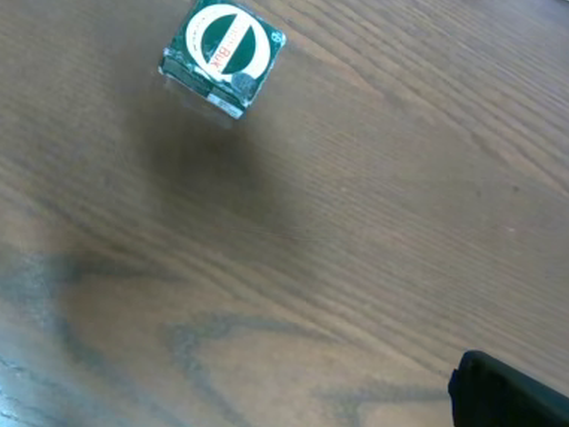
Operator: Point (244, 341) and point (520, 345): which of them is farther from the lens?
Robot: Comparing point (520, 345) and point (244, 341), the more distant object is point (520, 345).
Operator: Point (512, 33) and point (251, 214): which of them is farther from the lens?
Robot: Comparing point (251, 214) and point (512, 33), the more distant object is point (512, 33).
Operator: Point (283, 161) and point (557, 214): which of them is farther from the lens?
Robot: Comparing point (557, 214) and point (283, 161), the more distant object is point (557, 214).
